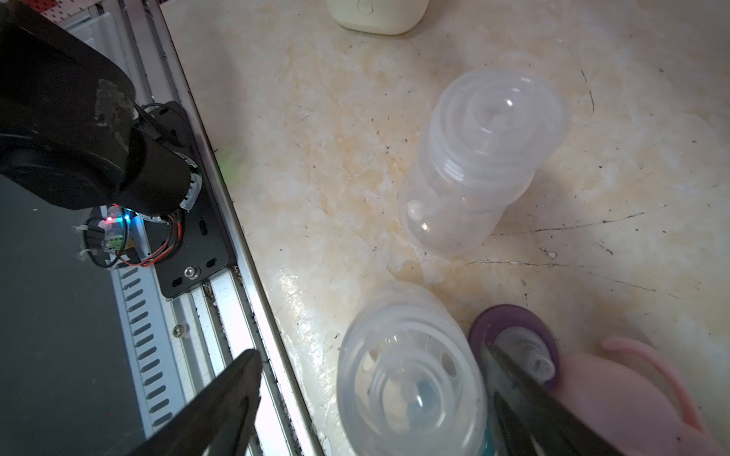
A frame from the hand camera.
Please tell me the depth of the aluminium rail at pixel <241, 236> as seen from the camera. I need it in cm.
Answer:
25.4 cm
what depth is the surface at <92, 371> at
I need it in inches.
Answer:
9.1 in
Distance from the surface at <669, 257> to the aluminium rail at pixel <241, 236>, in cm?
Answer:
38.7 cm
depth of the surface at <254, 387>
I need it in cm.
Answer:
9.4 cm
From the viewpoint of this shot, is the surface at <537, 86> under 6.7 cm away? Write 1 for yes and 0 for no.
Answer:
0
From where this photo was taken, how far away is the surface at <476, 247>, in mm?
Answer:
231 mm
